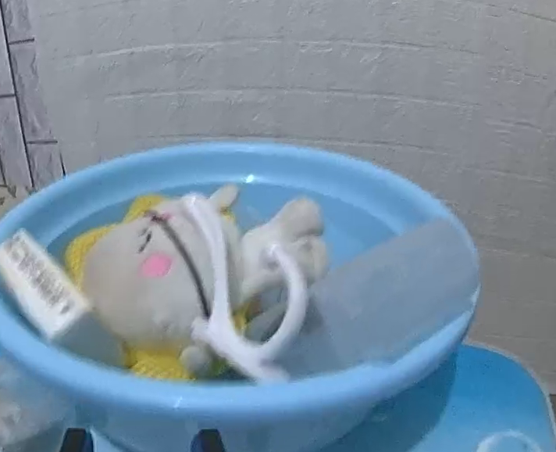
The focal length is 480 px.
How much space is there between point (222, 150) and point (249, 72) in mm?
377

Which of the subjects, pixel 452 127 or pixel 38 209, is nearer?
pixel 38 209

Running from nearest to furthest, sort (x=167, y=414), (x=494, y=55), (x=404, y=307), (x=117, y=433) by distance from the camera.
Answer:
(x=167, y=414) < (x=404, y=307) < (x=117, y=433) < (x=494, y=55)

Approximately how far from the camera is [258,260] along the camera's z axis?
20.2 cm

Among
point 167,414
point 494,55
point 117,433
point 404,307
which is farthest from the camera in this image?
point 494,55

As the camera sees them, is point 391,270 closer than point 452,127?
Yes

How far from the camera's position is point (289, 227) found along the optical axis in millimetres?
215

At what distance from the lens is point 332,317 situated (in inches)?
6.11

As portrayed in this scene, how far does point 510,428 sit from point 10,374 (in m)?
0.285

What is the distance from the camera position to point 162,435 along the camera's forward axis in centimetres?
16.6

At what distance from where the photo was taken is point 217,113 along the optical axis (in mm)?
717

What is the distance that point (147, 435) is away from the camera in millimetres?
173

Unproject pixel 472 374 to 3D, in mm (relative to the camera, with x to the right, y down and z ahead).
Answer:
(129, 85, 279)

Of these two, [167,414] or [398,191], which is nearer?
[167,414]

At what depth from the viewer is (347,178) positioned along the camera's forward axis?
32.0 centimetres

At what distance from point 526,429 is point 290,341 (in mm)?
182

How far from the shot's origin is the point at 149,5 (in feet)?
2.110

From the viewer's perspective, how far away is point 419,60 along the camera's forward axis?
2.106 ft

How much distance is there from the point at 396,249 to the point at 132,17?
641mm

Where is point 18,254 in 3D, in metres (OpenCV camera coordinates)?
(-0.105, 0.009, 0.174)

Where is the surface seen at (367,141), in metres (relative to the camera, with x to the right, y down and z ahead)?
(0.138, -0.129, 0.710)

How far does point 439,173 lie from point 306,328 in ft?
2.020

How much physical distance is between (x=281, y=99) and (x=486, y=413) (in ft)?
1.782
